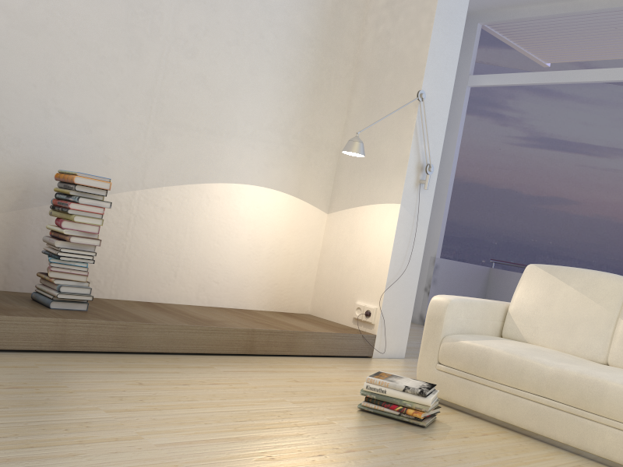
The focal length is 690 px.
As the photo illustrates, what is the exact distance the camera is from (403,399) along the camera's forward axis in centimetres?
315

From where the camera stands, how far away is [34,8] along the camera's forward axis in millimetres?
3711

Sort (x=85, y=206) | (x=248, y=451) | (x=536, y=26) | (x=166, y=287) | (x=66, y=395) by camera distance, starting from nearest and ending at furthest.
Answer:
(x=248, y=451) < (x=66, y=395) < (x=85, y=206) < (x=166, y=287) < (x=536, y=26)

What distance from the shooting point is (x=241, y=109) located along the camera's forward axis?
4.66 metres

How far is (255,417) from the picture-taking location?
2.80 meters

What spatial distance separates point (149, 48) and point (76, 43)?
1.45 ft

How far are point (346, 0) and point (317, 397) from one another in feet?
10.3

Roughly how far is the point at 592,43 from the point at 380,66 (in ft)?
12.6

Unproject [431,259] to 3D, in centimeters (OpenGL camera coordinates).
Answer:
(135, -29, -772)

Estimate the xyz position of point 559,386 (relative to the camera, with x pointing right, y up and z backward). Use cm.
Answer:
(115, -71, -318)

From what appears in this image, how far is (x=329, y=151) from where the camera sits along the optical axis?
17.2 ft

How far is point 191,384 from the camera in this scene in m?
3.16

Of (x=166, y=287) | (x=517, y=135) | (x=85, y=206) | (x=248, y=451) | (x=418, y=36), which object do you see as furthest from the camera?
(x=517, y=135)

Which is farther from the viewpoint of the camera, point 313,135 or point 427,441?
point 313,135

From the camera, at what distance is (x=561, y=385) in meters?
3.17

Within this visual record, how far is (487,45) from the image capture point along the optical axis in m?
11.4

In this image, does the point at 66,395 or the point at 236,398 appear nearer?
the point at 66,395

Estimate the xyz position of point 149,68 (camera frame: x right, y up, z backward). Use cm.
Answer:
(-98, 99, -419)

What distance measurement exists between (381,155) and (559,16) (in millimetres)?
3427

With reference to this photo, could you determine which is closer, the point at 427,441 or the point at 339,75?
the point at 427,441

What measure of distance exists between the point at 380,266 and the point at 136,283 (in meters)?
1.65

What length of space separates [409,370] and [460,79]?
430cm

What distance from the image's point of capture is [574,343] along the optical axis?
371 cm
